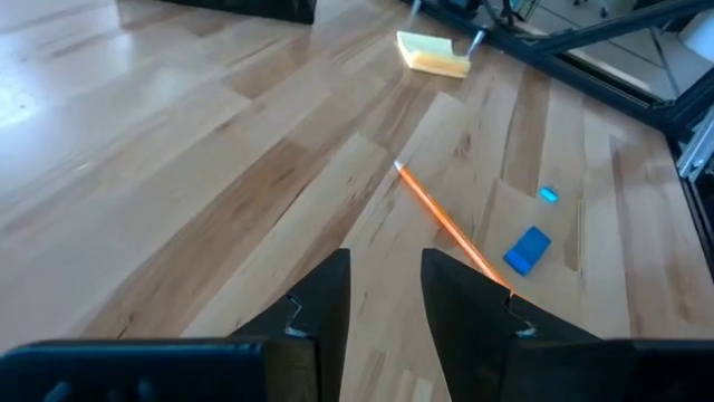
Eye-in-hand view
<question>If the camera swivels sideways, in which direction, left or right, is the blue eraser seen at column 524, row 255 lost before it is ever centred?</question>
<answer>Left.</answer>
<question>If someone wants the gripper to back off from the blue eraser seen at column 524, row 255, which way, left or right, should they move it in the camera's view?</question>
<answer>Left.</answer>
